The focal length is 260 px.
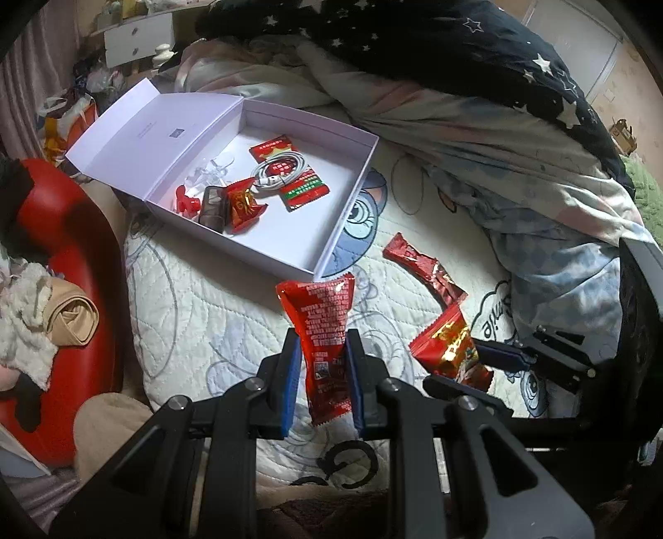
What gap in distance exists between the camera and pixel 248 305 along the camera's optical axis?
10.01 inches

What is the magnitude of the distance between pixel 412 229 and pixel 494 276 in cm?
14.6

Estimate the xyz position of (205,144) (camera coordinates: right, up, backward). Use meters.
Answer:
(-0.163, 0.170, -0.275)

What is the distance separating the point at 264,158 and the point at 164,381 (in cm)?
31.1

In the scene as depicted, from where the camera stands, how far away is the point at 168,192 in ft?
0.85

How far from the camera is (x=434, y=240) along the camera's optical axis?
31.8 cm

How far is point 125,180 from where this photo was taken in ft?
0.75

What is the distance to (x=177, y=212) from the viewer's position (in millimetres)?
274

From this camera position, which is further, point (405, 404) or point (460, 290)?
point (460, 290)

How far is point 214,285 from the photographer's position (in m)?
0.26

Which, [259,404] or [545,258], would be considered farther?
[545,258]

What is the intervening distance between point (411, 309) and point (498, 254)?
7.12 inches

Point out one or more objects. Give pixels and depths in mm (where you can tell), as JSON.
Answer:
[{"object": "dark case", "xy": [214, 207], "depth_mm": 270}, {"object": "open white box", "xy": [290, 249], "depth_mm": 290}, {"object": "small red candy", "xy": [245, 205], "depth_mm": 276}, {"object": "long red snack packet", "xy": [325, 332], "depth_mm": 116}, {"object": "white cable", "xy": [282, 170]}]

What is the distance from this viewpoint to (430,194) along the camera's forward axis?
0.35 m

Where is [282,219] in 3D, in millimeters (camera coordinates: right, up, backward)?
(-57, 65, -302)

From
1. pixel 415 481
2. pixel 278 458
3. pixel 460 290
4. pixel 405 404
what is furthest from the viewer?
pixel 460 290

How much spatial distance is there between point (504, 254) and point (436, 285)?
0.465ft

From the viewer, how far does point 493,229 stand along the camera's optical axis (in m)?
0.33
